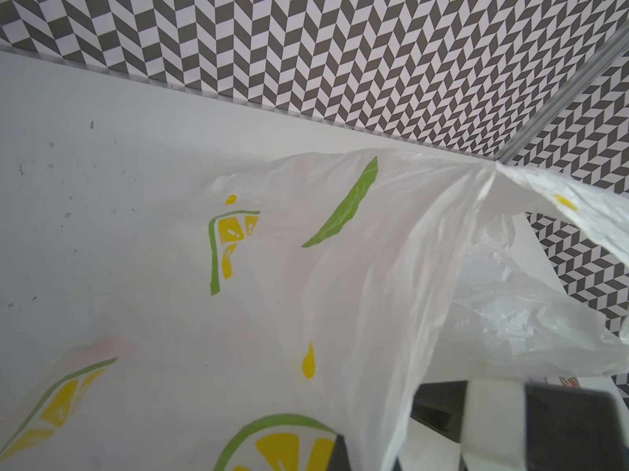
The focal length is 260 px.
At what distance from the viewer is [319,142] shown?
545 millimetres

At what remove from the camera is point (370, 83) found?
0.533 meters

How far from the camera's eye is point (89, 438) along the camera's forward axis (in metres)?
0.242

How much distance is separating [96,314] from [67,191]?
5.84 inches

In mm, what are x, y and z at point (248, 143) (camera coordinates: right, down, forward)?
(-106, -142, 469)

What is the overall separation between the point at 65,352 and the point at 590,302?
35.53 inches

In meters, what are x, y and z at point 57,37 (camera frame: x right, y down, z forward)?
(-0.350, -0.255, 0.429)

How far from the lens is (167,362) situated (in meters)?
0.284

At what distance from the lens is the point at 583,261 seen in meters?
0.547

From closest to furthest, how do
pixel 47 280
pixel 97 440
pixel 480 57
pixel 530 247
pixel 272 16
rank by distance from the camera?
pixel 97 440
pixel 47 280
pixel 272 16
pixel 480 57
pixel 530 247

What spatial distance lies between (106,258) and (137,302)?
0.194ft

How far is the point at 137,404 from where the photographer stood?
26.1 centimetres

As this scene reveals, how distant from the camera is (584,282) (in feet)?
1.779

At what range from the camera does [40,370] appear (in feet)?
0.842

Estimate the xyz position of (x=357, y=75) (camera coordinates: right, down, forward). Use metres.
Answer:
(0.087, -0.288, 0.518)

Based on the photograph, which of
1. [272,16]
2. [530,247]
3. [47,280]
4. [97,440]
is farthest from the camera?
[530,247]

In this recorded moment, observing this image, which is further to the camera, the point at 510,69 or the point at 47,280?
the point at 510,69

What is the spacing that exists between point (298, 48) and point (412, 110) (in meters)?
0.277

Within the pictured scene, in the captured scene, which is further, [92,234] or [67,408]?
[92,234]

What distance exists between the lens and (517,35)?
1.591 ft

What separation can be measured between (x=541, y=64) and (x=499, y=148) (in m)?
0.220

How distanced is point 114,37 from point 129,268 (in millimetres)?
334

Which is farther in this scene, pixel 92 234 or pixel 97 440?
pixel 92 234
